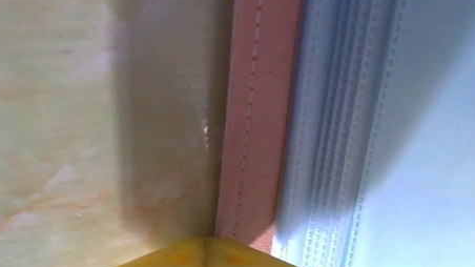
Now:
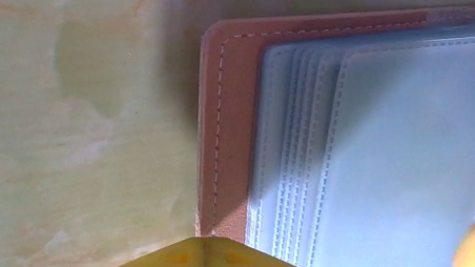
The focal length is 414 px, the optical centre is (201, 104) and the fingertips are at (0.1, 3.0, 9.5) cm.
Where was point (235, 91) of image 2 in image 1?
out of view
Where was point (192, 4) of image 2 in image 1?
out of view
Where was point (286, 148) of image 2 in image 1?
[336, 61]
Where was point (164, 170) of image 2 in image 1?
[189, 95]
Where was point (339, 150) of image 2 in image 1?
[401, 69]
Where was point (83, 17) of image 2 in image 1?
out of view
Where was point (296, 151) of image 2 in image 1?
[348, 65]
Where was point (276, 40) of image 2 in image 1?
out of view
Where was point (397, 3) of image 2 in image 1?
out of view
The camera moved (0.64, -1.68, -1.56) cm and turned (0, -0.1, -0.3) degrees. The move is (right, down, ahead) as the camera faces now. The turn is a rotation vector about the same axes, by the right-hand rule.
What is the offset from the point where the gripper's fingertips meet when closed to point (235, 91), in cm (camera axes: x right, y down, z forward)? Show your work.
Match in image 1: out of view, so can't triangulate
Estimated depth ~ 8.7 cm
Right of the camera = (x - centre x) * depth / focal length = (235 - 201) * 8.7 / 414 = 0.7 cm
Down from the camera = (y - centre y) * depth / focal length = (91 - 104) * 8.7 / 414 = -0.3 cm
From the fingertips = (right, down, depth) - fingertips = (0.7, -0.3, 8.7) - (0.1, 3.0, 9.5) = (0.6, -3.3, -0.8) cm
Between the fingers? no
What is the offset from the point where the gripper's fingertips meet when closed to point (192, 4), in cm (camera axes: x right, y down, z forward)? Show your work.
Match in image 1: out of view, so can't triangulate
Estimated depth ~ 8.2 cm
Right of the camera = (x - centre x) * depth / focal length = (192 - 201) * 8.2 / 414 = -0.2 cm
Down from the camera = (y - centre y) * depth / focal length = (4 - 104) * 8.2 / 414 = -2.0 cm
From the fingertips = (right, down, depth) - fingertips = (-0.2, -2.0, 8.2) - (0.1, 3.0, 9.5) = (-0.3, -5.0, -1.3) cm
Between the fingers? no
